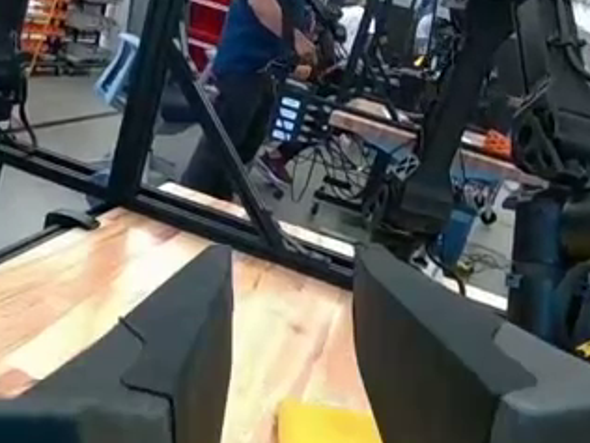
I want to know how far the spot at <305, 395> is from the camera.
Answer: 51 cm
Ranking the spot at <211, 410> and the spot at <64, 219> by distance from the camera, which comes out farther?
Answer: the spot at <64, 219>
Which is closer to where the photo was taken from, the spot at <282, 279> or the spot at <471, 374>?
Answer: the spot at <471, 374>
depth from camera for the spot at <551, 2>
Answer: 56 cm
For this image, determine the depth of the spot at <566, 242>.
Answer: 46 cm
